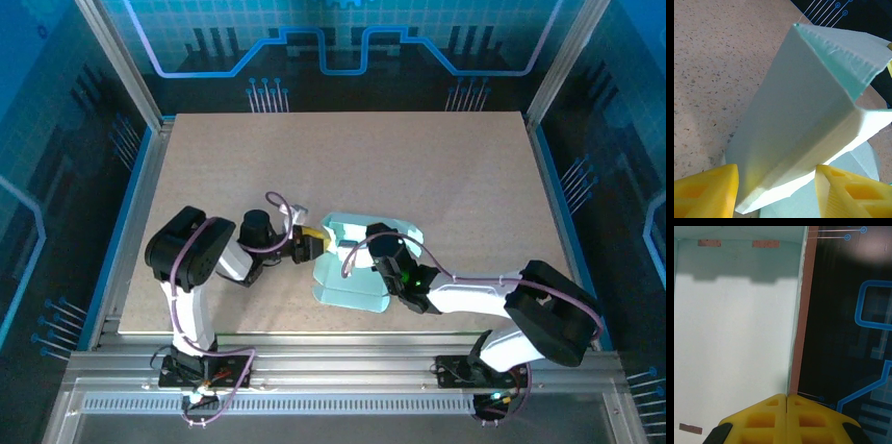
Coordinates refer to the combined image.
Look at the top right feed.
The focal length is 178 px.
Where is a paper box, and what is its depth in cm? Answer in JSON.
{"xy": [801, 104], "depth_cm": 7.2}
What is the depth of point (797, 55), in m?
0.074
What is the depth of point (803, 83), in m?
0.072
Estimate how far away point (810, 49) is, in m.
0.070
